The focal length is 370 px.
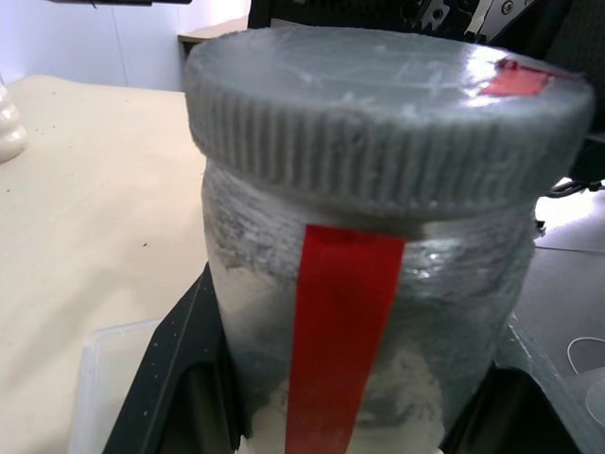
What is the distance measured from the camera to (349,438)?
6.0cm

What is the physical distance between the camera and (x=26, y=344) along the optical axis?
9.43 inches

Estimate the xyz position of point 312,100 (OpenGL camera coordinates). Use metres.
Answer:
(0.001, 0.016, -0.047)

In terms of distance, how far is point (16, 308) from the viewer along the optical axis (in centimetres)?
26.3

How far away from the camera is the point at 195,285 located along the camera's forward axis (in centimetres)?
7.4

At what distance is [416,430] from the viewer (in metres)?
0.06

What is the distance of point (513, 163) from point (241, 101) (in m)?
0.04

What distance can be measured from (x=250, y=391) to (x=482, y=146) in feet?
0.17

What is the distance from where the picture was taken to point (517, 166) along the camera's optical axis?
0.05 meters

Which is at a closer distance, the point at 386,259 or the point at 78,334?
the point at 386,259

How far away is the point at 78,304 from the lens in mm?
268

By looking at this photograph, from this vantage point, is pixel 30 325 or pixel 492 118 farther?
pixel 30 325

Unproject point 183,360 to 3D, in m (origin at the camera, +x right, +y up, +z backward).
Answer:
(-0.019, -0.021, -0.059)

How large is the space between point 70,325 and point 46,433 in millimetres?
75

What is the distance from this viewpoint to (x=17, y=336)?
9.64 inches

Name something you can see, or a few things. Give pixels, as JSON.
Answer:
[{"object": "jar", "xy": [370, 311]}, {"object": "grey ribbed lid", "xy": [378, 103]}]

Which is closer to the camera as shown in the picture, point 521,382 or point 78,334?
point 521,382

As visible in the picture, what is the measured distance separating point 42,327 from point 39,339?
10mm
